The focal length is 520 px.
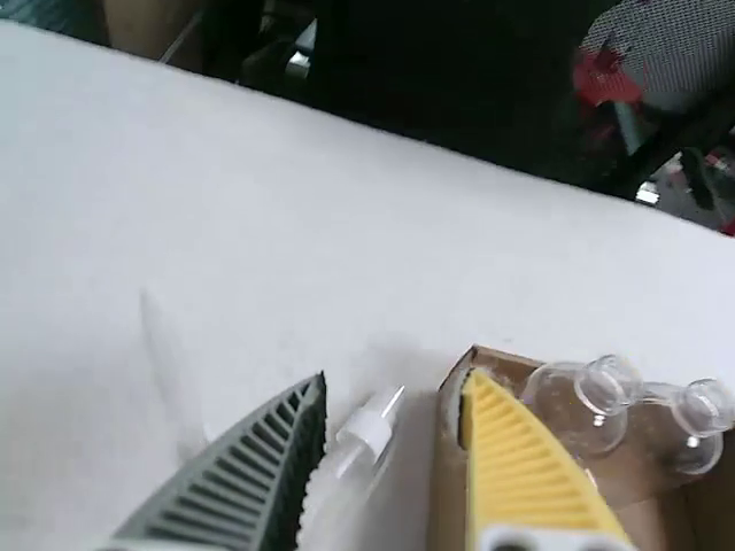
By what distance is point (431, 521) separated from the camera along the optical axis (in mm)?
248

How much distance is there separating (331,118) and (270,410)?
0.355m

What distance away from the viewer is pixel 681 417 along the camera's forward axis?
0.205 meters

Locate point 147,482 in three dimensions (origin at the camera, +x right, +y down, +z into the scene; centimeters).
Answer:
(-9.8, 9.1, 23.1)

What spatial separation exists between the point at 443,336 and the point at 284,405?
0.223 m

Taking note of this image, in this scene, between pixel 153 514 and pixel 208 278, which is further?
pixel 208 278

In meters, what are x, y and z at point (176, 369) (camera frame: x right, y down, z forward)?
(-0.098, 0.047, 0.265)

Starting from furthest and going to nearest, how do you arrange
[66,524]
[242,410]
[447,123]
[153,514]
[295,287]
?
[447,123]
[295,287]
[242,410]
[66,524]
[153,514]

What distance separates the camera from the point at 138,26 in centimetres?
107.3

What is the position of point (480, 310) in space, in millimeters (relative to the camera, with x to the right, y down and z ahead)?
(73, 22, 341)

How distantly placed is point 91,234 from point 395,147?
23.3 centimetres

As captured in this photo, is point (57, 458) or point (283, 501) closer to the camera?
point (283, 501)

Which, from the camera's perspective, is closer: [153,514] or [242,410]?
[153,514]

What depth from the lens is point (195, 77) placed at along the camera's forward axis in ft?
1.359

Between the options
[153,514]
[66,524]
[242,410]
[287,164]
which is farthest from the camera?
[287,164]

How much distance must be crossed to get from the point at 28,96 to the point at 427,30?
0.376 meters

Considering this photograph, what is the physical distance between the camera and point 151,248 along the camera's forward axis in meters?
0.305

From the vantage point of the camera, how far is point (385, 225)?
1.200ft

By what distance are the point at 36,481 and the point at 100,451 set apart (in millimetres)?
26

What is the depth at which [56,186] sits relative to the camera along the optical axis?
315 millimetres

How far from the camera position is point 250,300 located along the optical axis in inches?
11.84

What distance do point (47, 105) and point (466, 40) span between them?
39.3 cm

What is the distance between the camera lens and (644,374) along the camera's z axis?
34.3 cm
